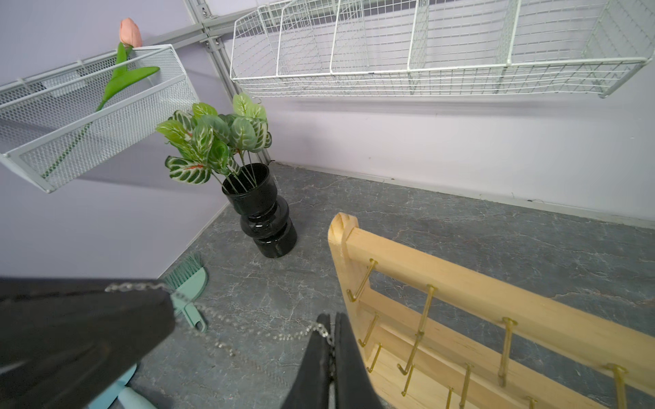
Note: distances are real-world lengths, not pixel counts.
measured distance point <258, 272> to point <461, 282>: 437 mm
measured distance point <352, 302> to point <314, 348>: 146 mm
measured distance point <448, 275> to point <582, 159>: 465 mm
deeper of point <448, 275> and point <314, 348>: point <448, 275>
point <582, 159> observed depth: 400 mm
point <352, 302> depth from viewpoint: 213 mm
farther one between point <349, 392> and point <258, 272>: point <258, 272>
